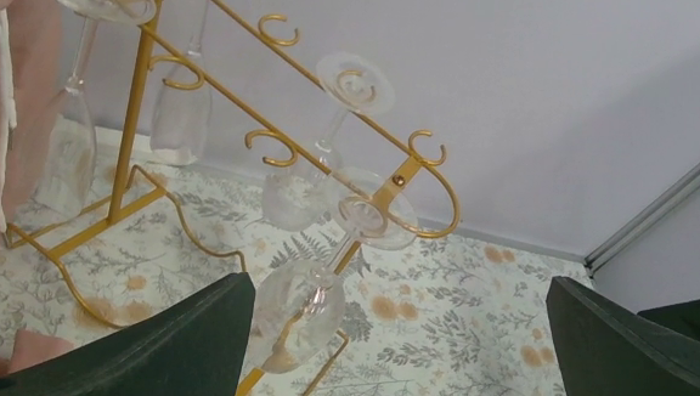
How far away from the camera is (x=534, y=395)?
29.13 inches

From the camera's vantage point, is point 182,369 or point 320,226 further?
point 320,226

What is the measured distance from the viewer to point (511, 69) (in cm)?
71.7

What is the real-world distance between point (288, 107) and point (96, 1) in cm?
37.6

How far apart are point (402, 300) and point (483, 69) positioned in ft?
1.142

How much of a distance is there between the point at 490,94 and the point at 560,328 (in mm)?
657

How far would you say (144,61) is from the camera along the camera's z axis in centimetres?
44.8

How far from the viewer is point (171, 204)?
2.314ft

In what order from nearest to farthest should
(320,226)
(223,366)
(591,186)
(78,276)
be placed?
(223,366) → (78,276) → (320,226) → (591,186)

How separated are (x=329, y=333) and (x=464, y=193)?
0.550m

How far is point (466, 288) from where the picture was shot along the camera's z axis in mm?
839

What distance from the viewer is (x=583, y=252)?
1.073 m

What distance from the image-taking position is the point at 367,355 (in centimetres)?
67.1

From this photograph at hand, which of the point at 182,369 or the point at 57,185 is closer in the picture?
the point at 182,369

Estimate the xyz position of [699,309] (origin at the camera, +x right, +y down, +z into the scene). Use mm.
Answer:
(267, 85, 366)

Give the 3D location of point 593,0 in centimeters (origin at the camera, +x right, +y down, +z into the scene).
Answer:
(31.6, -25.7, 65.3)

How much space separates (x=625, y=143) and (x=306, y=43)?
562 mm

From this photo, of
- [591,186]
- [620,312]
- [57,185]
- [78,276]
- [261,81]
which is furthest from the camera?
[591,186]

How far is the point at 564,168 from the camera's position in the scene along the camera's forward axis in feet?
2.870

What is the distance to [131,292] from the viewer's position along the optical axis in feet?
1.972

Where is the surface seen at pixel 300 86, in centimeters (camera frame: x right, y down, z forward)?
(-6.3, -14.6, 70.8)

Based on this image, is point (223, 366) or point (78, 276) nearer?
point (223, 366)

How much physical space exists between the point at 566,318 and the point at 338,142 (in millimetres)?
671
